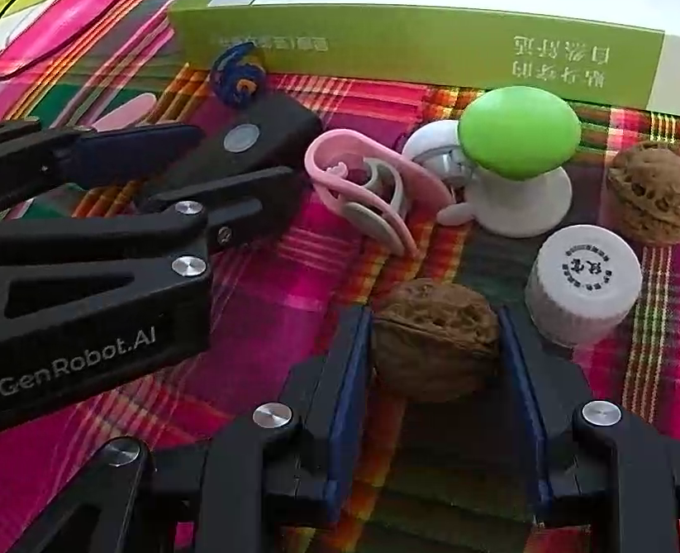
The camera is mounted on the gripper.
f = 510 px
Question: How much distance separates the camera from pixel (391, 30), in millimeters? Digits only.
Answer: 162

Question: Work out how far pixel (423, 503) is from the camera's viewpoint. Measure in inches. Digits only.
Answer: 4.3

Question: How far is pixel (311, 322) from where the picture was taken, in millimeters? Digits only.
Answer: 142

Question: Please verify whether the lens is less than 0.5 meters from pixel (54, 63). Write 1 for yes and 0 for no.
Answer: 1

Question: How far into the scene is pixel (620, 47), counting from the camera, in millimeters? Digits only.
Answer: 131

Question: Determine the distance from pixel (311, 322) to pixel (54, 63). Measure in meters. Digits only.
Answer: 0.281

